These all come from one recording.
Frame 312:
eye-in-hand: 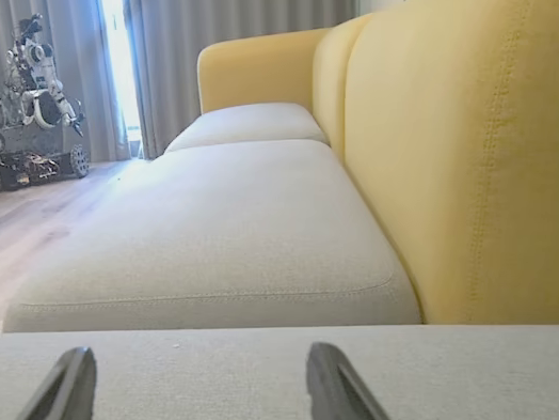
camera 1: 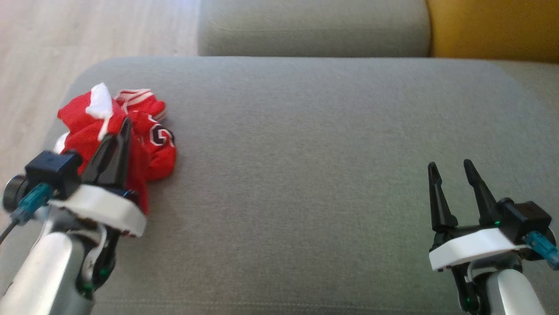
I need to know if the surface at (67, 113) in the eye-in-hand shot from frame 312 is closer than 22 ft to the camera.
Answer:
Yes.
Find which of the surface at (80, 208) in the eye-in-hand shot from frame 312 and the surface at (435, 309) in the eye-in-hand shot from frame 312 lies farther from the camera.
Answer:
surface at (80, 208) in the eye-in-hand shot from frame 312
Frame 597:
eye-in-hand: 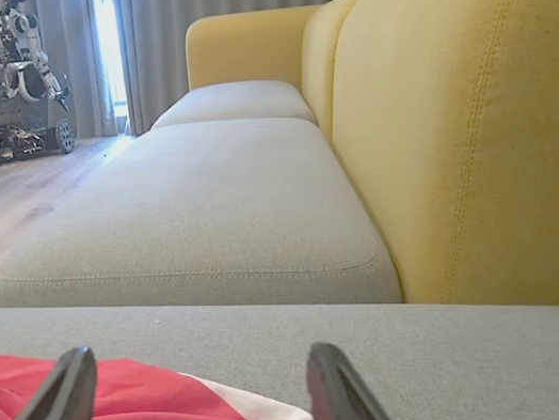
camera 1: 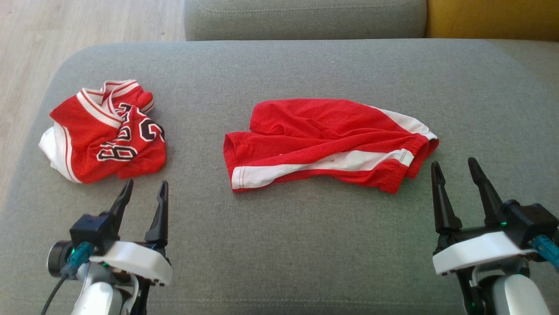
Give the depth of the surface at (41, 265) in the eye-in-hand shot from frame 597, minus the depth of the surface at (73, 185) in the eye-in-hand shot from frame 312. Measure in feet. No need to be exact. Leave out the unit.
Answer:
-8
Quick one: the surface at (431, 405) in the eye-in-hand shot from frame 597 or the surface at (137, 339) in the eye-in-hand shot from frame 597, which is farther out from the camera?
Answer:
surface at (137, 339) in the eye-in-hand shot from frame 597
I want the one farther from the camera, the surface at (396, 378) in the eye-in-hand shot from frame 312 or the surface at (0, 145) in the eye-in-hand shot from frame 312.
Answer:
surface at (0, 145) in the eye-in-hand shot from frame 312
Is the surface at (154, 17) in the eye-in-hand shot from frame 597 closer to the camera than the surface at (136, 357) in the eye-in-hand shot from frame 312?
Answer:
No.
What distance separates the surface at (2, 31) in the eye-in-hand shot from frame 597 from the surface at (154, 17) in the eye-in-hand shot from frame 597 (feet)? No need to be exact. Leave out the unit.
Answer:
3
